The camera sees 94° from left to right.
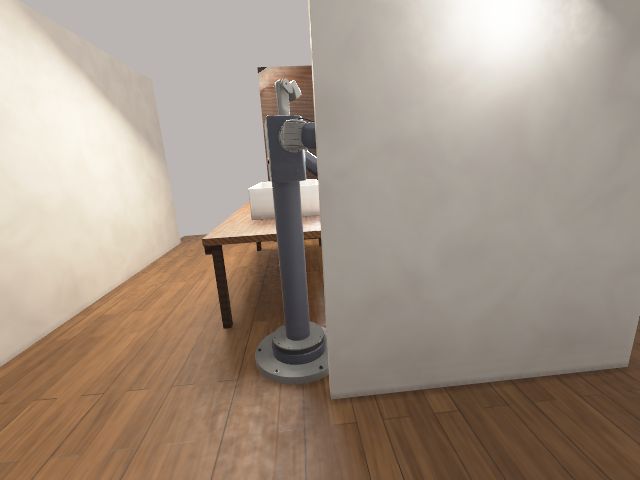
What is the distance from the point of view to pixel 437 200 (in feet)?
4.224

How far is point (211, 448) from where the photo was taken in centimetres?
126.8

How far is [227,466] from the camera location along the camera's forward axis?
46.75 inches

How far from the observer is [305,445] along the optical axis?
4.125ft

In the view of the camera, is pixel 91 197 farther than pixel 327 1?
Yes

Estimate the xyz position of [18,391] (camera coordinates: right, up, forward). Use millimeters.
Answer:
(-1693, -851, 1677)

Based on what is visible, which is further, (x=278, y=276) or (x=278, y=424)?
(x=278, y=276)

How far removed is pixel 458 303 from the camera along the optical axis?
55.88 inches

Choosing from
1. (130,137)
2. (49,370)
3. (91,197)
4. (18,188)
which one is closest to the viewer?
(49,370)

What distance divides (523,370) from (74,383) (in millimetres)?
2475

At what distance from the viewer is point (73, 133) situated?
2.694 meters

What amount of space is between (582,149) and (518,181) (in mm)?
300

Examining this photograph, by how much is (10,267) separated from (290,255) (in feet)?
6.478

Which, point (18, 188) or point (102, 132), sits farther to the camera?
point (102, 132)

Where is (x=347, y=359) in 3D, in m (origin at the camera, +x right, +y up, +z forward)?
(0.133, -0.578, 1.444)

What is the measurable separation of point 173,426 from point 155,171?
3.757m

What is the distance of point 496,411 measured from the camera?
4.495ft

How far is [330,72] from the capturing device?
3.710 ft

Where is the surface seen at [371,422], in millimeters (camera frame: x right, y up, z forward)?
(233, -825, 1350)

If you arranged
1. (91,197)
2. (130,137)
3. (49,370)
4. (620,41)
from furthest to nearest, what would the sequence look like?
1. (130,137)
2. (91,197)
3. (49,370)
4. (620,41)

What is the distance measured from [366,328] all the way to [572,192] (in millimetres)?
1105

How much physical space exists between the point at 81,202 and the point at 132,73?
2.078 m

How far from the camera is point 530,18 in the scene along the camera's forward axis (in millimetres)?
1142
